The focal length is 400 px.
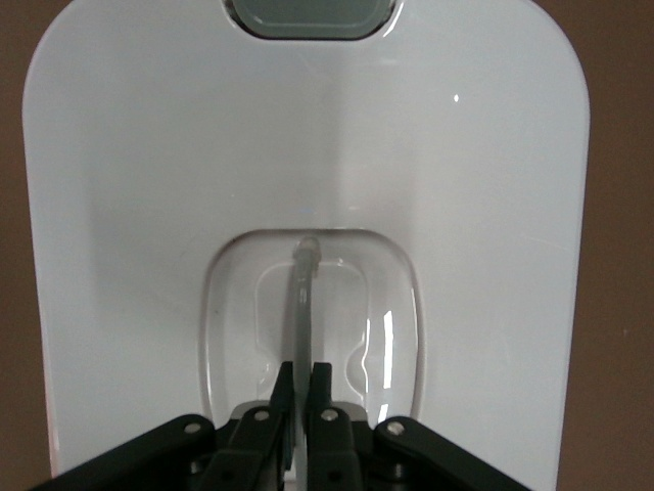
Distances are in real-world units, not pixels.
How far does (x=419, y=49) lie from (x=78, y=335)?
0.189 m

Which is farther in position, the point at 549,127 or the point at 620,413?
the point at 620,413

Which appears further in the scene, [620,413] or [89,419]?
[620,413]

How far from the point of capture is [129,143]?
0.163 m

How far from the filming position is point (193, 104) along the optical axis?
16.0cm

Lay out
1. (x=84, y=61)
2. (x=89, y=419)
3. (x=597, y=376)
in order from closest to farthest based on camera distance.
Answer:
1. (x=84, y=61)
2. (x=89, y=419)
3. (x=597, y=376)

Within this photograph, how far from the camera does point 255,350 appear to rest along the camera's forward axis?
0.567 feet

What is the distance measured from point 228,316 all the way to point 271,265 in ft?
0.097

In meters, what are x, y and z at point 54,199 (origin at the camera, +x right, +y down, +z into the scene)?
(-0.117, -0.021, 0.166)

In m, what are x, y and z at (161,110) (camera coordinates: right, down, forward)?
(-0.069, -0.057, 0.161)

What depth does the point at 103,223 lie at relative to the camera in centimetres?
16.8

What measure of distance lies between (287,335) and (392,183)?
7.8 cm

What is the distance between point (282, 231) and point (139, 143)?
0.069m

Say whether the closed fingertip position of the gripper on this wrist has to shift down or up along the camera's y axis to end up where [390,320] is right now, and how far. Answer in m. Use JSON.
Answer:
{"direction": "up", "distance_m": 0.032}

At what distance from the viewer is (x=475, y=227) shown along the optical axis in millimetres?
169

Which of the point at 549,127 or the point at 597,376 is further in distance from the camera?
the point at 597,376

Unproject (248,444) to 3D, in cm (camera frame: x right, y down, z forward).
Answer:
(-2.1, 5.0, 10.1)

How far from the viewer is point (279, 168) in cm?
16.4

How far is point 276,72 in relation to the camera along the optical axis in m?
0.158

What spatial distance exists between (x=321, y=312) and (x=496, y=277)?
78 millimetres

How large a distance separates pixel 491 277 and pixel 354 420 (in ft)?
0.294

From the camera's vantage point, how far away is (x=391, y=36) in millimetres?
155

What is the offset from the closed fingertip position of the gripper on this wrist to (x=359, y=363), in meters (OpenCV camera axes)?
(0.023, -0.012, 0.009)

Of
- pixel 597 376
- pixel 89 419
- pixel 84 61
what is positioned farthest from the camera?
pixel 597 376

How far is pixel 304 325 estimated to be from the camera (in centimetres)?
16.2

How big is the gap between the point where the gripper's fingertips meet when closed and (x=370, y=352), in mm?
34

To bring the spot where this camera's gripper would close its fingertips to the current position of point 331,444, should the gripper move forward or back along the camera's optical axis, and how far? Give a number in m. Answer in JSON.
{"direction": "back", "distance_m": 0.065}
